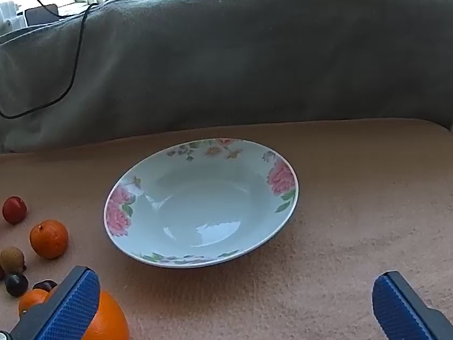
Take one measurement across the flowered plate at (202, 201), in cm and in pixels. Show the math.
Physical size ≈ 17.6 cm
Opposite edges: (104, 224), (297, 182)
Size in the image = √((297 − 104)² + (224 − 182)²) = 198 px
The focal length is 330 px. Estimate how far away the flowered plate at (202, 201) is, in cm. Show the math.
Distance = focal length × physical size ÷ size in the image = 330 × 17.6 ÷ 198 = 29.3 cm
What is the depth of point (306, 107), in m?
0.402
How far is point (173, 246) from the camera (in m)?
0.272
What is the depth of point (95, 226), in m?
0.319
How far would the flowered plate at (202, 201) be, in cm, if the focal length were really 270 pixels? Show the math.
Distance = focal length × physical size ÷ size in the image = 270 × 17.6 ÷ 198 = 24.0 cm
